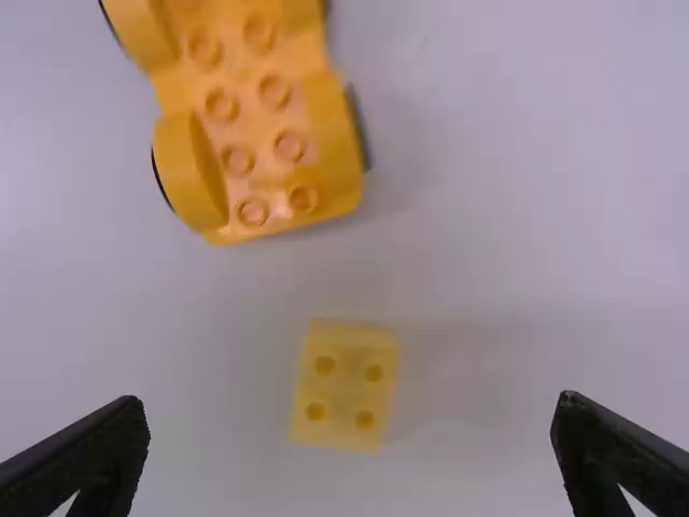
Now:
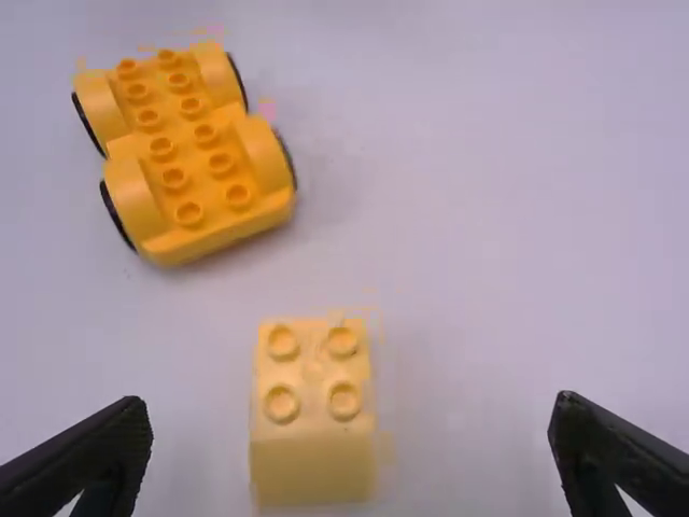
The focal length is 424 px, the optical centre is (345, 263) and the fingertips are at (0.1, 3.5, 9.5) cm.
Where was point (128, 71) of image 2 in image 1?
out of view
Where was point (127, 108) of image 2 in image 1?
[171, 22]
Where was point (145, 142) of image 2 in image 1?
[198, 91]
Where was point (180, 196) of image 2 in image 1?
[239, 180]
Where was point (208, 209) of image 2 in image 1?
[270, 205]
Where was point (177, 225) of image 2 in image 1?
[234, 219]
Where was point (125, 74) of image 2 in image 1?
out of view
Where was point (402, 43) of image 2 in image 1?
out of view
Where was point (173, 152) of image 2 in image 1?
[232, 114]
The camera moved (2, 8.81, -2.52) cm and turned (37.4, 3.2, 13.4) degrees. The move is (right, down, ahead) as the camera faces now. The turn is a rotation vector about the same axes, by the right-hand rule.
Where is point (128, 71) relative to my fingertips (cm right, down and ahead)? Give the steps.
In image 1: out of view, so can't triangulate
Estimated depth ~ 16.0 cm
Right of the camera = (x - centre x) * depth / focal length = (128 - 345) * 16.0 / 424 = -8.2 cm
Down from the camera = (y - centre y) * depth / focal length = (71 - 263) * 16.0 / 424 = -7.2 cm
From the fingertips = (right, down, depth) - fingertips = (-8.2, -7.2, 16.0) - (0.1, 3.5, 9.5) = (-8.3, -10.7, 6.5) cm
Between the fingers? no
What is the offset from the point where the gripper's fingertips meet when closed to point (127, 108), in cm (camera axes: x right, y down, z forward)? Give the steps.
In image 1: (171, 22)
Lens distortion: small
Without the rotation = (171, 22) rotated by (-37.4, -3.2, -13.4) degrees = (145, 362)
Disparity in y = 362 - 108 = 254 px
Pixels from centre = 362 - 263 = 99 px
Depth = (focal length * move down - pixels from centre * move ahead) / disparity = (424 * 8.81 - 99 * (-2.52)) / 254 = (3735.44 - (-249.48)) / 254 = 3984.92 / 254 = 15.7 cm
Right of the camera = (x - centre x) * depth / focal length = (127 - 345) * 15.7 / 424 = -8.1 cm
Down from the camera = (y - centre y) * depth / focal length = (108 - 263) * 15.7 / 424 = -5.7 cm
From the fingertips = (right, down, depth) - fingertips = (-8.1, -5.7, 15.7) - (0.1, 3.5, 9.5) = (-8.2, -9.2, 6.2) cm
Between the fingers? no
